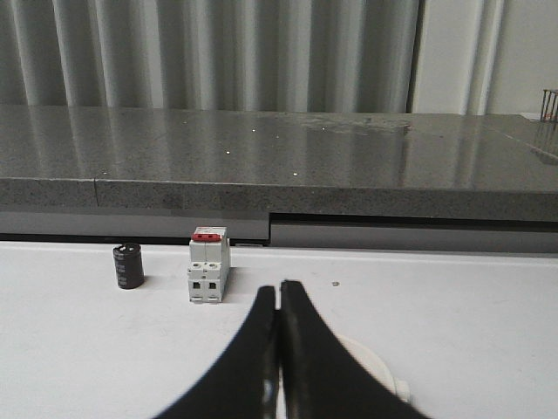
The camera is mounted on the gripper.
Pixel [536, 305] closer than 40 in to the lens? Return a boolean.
True

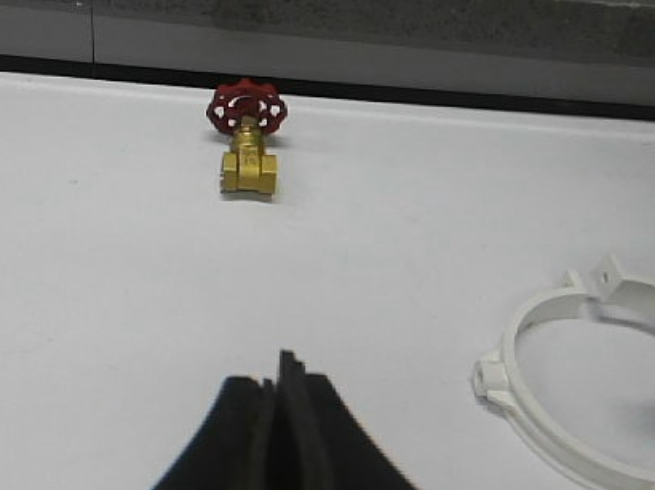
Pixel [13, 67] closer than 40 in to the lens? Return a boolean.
True

